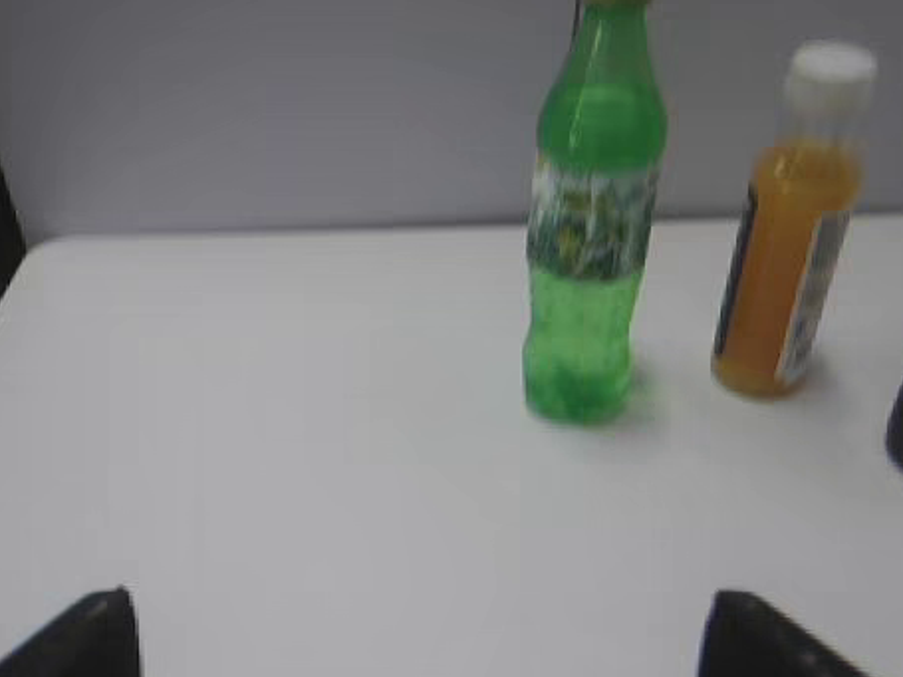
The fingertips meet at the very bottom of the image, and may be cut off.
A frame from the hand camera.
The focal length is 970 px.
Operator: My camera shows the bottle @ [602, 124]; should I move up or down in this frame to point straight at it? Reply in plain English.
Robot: Go up to aim at the bottle @ [602, 124].
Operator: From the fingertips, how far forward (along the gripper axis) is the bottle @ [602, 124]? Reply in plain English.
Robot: That'd be 364 millimeters.
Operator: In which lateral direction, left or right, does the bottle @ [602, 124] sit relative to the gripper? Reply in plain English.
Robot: Easy: right.
